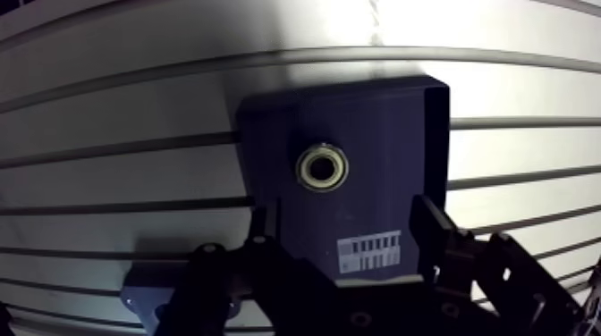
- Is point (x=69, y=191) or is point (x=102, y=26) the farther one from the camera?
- point (x=69, y=191)
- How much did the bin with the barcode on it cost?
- The photo doesn't show what the bin cost, so I can't tell.
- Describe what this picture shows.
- A gripper's dark jaws reach toward a dark bluish-purple bin that holds a ring-shaped part and has a barcode label, set against a pale surface with dark parallel lines.
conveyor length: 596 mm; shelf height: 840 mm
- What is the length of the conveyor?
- The conveyor is 596 mm long.
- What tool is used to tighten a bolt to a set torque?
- A torque wrench
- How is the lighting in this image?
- Uneven, with bright areas and deep shadows
